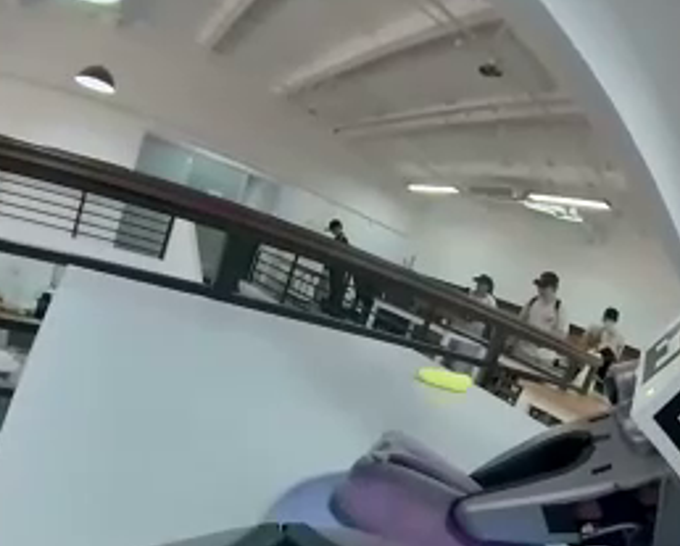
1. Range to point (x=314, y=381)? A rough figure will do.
57cm
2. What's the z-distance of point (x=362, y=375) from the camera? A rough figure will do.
70cm
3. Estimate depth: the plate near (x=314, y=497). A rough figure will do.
23cm
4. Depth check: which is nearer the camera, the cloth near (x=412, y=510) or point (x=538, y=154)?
the cloth near (x=412, y=510)
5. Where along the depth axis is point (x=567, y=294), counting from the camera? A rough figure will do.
567cm
